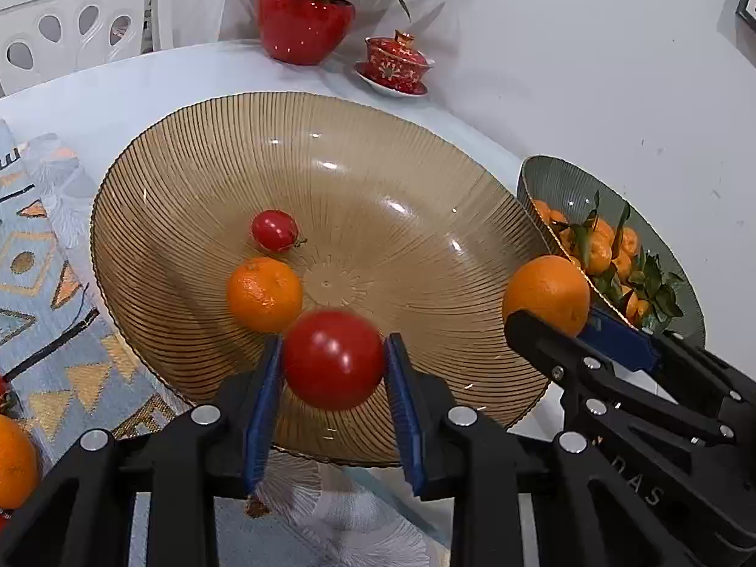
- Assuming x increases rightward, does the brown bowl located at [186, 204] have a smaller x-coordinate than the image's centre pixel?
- yes
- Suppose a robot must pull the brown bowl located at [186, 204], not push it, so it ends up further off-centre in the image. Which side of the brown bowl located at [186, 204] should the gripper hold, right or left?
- left
